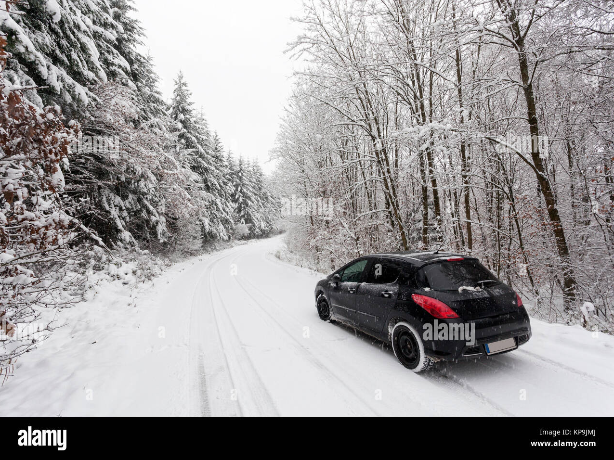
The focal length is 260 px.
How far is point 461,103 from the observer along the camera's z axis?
7284mm

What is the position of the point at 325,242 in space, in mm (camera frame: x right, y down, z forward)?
(950, 642, 13180)

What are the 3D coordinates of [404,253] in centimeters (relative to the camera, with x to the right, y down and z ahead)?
(177, 43, 474)

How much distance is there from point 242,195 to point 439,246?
112ft

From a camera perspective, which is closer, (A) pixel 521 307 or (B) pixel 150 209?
(A) pixel 521 307

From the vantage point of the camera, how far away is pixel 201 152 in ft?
72.9

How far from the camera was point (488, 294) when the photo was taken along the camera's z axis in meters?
3.53

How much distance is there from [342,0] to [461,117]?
544cm

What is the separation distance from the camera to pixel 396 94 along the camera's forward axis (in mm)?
8900

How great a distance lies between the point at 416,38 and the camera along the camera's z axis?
5.92m

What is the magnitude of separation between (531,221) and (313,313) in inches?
353

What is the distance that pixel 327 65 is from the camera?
1018 cm

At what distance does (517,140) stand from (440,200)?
7.28 m

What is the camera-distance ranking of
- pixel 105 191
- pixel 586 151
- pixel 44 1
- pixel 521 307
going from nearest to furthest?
pixel 521 307
pixel 44 1
pixel 586 151
pixel 105 191

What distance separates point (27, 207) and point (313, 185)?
1153 centimetres

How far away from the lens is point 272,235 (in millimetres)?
55058

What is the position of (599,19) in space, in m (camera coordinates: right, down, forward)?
(5.69, -4.10, 5.09)

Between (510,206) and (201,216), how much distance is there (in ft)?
63.6

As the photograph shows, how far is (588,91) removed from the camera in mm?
6743

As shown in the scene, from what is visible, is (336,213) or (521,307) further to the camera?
(336,213)

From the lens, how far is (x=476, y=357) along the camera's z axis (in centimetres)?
324

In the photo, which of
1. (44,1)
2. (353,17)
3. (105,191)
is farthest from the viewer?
(105,191)

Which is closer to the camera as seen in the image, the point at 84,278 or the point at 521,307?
the point at 521,307
